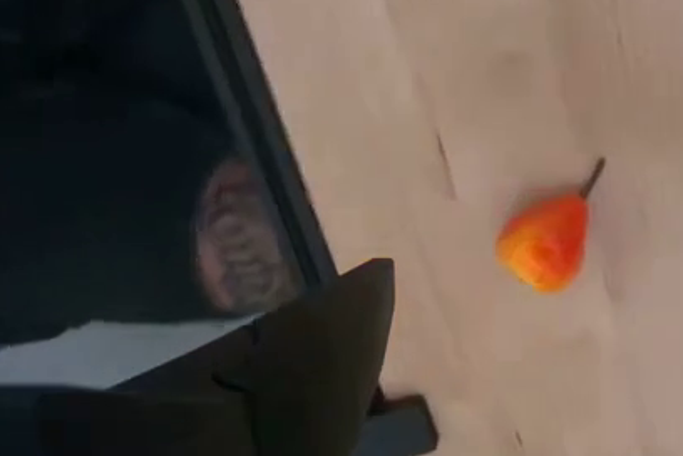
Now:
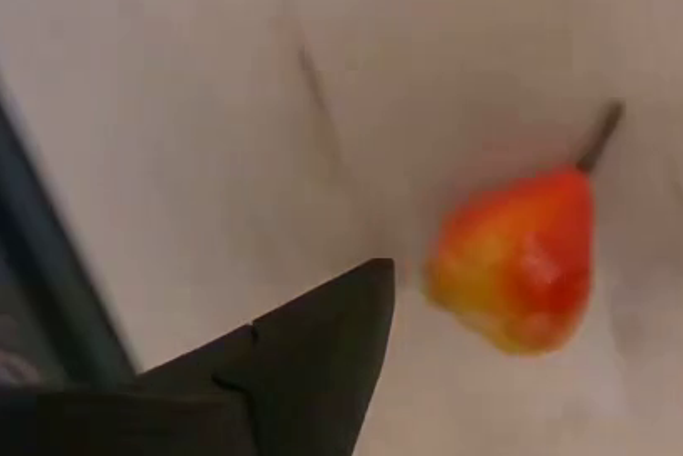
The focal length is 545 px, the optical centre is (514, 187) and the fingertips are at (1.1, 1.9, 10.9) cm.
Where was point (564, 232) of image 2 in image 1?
[570, 230]
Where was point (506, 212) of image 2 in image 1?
[538, 218]
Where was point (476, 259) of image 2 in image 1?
[521, 242]
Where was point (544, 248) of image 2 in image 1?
[557, 237]
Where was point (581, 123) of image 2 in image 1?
[581, 169]
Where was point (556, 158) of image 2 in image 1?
[567, 188]
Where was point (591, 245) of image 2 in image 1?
[586, 238]
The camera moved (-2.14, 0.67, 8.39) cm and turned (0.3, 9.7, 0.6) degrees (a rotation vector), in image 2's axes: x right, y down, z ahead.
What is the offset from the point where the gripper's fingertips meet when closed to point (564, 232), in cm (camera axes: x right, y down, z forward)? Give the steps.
Same point in image 1: (570, 230)
Lens distortion: small
Without the rotation = (570, 230) rotated by (-0.3, -9.7, -0.6) degrees = (478, 233)
Disparity in x = 478 - 564 = -86 px
Pixels from centre = 478 - 514 = -36 px
Depth = (focal length * move right - pixels from centre * move ahead) / disparity = (545 * (-2.14) - (-36) * 8.39) / (-86) = (-1166.3 - (-302.04)) / (-86) = -864.26 / (-86) = 10.0 cm
Right of the camera = (x - centre x) * depth / focal length = (564 - 514) * 10.0 / 545 = 0.9 cm
Down from the camera = (y - centre y) * depth / focal length = (232 - 187) * 10.0 / 545 = 0.8 cm
From the fingertips = (right, down, depth) - fingertips = (0.9, 0.8, 10.0) - (1.1, 1.9, 10.9) = (-0.2, -1.1, -0.9) cm
Is that point where the fingertips would close? maybe
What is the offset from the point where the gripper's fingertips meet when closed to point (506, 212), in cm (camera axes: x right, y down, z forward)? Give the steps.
Same point in image 1: (538, 218)
Lens distortion: small
Without the rotation = (538, 218) rotated by (-0.3, -9.7, -0.6) degrees = (446, 221)
Disparity in x = 446 - 506 = -60 px
Pixels from centre = 446 - 514 = -68 px
Depth = (focal length * move right - pixels from centre * move ahead) / disparity = (545 * (-2.14) - (-68) * 8.39) / (-60) = (-1166.3 - (-570.52)) / (-60) = -595.78 / (-60) = 9.9 cm
Right of the camera = (x - centre x) * depth / focal length = (506 - 514) * 9.9 / 545 = -0.1 cm
Down from the camera = (y - centre y) * depth / focal length = (212 - 187) * 9.9 / 545 = 0.5 cm
From the fingertips = (right, down, depth) - fingertips = (-0.1, 0.5, 9.9) - (1.1, 1.9, 10.9) = (-1.2, -1.4, -1.0) cm
Is that point where the fingertips would close? maybe
